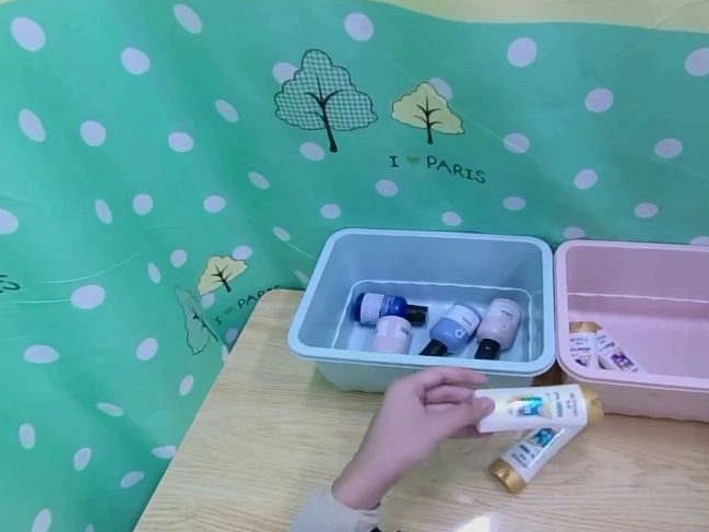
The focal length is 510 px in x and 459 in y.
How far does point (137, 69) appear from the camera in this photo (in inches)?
21.59

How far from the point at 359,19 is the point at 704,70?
312 millimetres

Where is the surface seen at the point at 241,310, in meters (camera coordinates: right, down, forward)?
(-0.170, 0.076, 0.831)

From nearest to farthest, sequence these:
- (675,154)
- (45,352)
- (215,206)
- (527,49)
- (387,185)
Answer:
(527,49) → (675,154) → (45,352) → (387,185) → (215,206)

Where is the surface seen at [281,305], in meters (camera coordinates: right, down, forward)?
(-0.109, 0.067, 0.822)

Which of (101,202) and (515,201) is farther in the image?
(515,201)

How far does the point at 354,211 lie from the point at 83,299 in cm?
31.0

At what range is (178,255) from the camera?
69.0 cm

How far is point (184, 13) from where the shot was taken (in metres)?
0.490

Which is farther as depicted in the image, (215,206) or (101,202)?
(215,206)

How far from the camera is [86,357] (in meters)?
0.556

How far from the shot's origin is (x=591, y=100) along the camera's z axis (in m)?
0.457

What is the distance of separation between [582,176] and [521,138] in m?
0.093

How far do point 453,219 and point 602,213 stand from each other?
18.3cm

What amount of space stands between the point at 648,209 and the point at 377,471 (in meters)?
0.432

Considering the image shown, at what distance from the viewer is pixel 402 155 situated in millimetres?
579

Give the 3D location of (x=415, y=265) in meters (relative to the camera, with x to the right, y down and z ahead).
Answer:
(0.089, -0.001, 0.731)

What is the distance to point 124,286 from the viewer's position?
21.82 inches

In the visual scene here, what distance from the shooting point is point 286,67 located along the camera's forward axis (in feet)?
1.681

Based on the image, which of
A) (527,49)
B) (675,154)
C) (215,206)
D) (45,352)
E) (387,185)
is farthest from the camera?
(215,206)

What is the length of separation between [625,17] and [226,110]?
40.3 cm

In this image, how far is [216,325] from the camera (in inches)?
31.64
